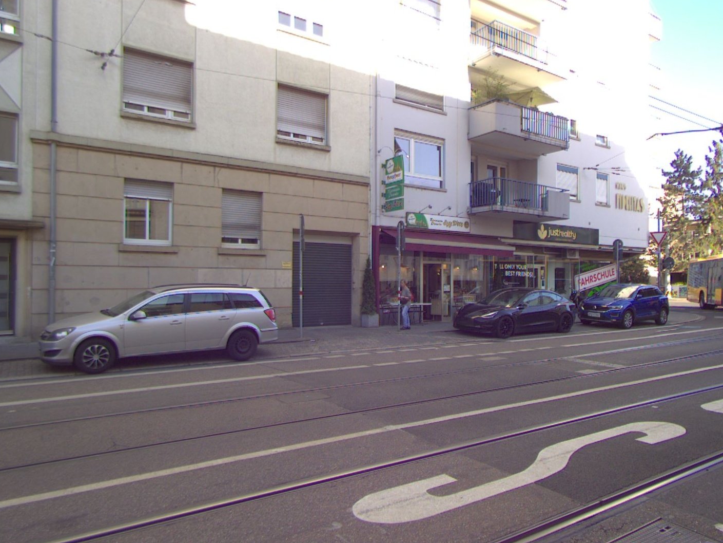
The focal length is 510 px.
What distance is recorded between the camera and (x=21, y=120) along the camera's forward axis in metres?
12.0

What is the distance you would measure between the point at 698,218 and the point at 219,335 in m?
64.2

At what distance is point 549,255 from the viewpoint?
24.3m

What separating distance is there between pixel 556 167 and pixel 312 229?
492 inches

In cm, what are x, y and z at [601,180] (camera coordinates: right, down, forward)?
(1177, -429, 2430)

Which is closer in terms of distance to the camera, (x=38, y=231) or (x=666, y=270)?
(x=38, y=231)

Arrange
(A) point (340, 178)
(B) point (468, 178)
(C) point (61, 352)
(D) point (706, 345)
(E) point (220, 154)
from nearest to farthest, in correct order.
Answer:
(C) point (61, 352), (D) point (706, 345), (E) point (220, 154), (A) point (340, 178), (B) point (468, 178)

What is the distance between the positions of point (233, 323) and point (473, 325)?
742cm

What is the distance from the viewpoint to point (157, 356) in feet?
34.3

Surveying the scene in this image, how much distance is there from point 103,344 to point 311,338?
524 centimetres

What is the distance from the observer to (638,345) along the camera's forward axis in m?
11.1

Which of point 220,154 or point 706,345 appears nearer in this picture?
point 706,345

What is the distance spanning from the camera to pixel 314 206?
15875 millimetres

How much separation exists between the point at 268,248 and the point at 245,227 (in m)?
0.87

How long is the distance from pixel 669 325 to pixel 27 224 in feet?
62.1

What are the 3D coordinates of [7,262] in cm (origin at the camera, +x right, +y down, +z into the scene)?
(-827, -20, 1220)

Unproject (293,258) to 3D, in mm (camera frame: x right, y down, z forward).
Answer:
(-2116, -403, 15862)

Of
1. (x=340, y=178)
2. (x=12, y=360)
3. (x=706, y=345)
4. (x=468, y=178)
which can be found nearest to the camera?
(x=12, y=360)

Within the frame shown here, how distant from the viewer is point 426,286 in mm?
23450

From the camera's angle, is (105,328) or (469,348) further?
(469,348)

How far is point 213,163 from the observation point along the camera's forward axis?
1424cm

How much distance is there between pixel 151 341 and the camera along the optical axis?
9.72 meters

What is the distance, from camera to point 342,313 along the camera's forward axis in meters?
16.8
